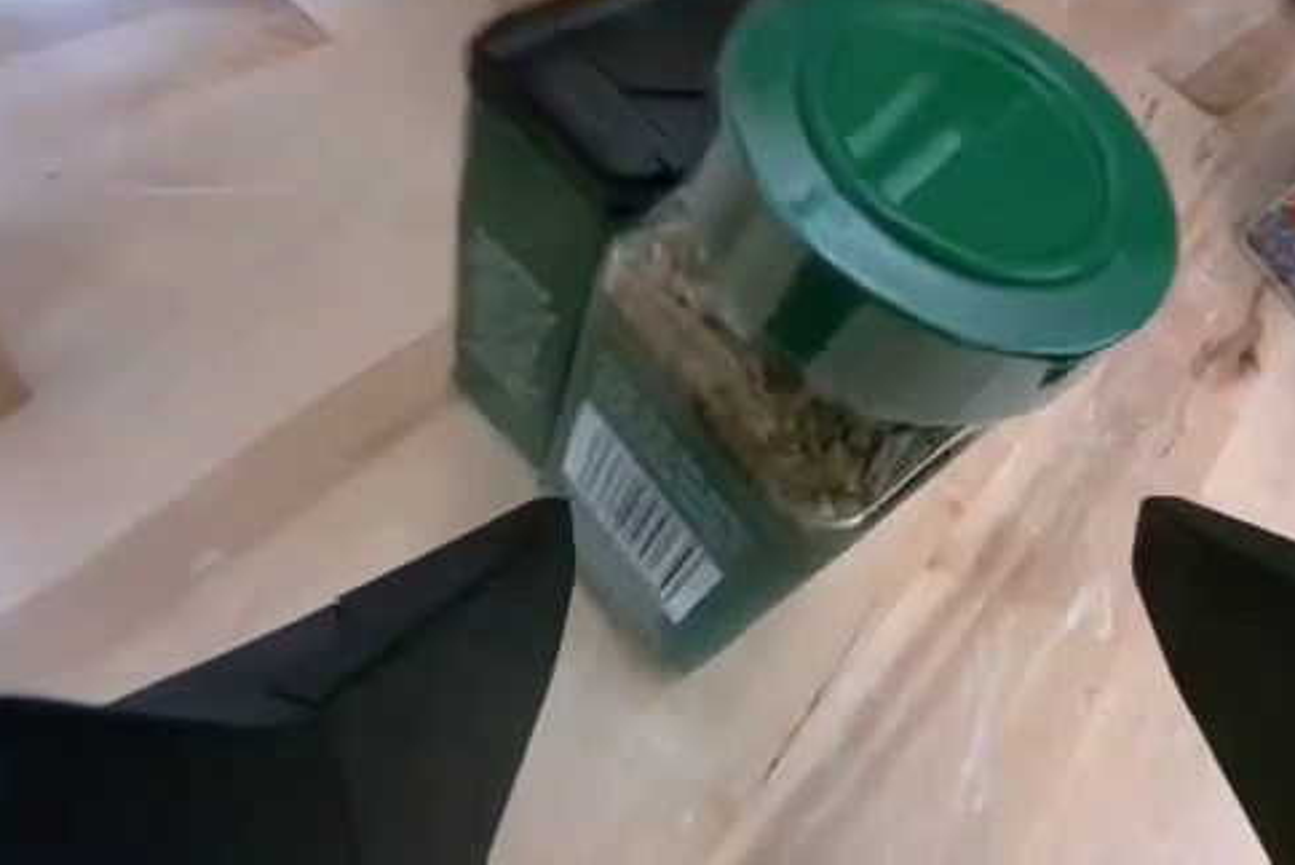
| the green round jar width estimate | 4.4 cm |
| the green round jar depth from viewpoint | 7.9 cm |
